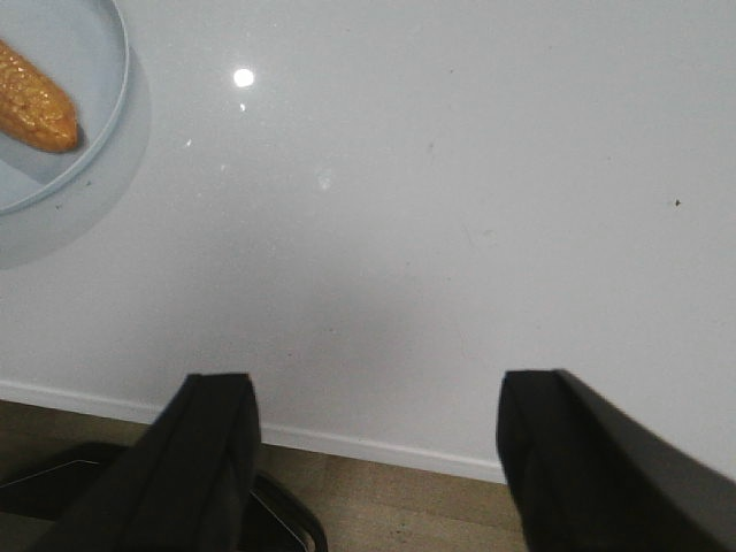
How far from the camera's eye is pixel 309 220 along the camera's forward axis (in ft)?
1.075

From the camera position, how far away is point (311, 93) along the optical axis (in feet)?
1.142

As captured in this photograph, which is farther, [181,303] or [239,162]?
[239,162]

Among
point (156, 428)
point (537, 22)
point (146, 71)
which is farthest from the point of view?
point (537, 22)

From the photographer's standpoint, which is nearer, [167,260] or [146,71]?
[167,260]

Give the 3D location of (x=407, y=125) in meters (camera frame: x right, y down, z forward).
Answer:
(0.027, -0.084, 0.346)

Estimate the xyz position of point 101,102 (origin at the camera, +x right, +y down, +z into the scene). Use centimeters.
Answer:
(-15.6, -9.5, 33.9)

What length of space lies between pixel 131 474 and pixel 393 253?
0.251 m

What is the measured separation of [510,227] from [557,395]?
0.796 ft

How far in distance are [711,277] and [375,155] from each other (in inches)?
8.18

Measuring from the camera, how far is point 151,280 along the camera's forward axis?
314 mm

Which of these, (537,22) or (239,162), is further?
(537,22)

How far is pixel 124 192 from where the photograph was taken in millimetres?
326

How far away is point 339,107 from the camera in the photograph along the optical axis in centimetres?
34.7

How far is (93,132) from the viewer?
334 millimetres

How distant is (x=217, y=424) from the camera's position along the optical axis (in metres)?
0.093

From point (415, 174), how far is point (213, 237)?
0.124 meters

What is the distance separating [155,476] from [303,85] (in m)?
0.302

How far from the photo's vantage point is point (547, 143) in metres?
0.348

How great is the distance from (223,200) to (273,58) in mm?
98

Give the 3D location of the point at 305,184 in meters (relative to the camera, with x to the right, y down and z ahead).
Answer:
(-0.035, -0.046, 0.333)

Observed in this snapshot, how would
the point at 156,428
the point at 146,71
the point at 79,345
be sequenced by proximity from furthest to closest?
1. the point at 146,71
2. the point at 79,345
3. the point at 156,428

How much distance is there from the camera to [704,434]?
1.010ft
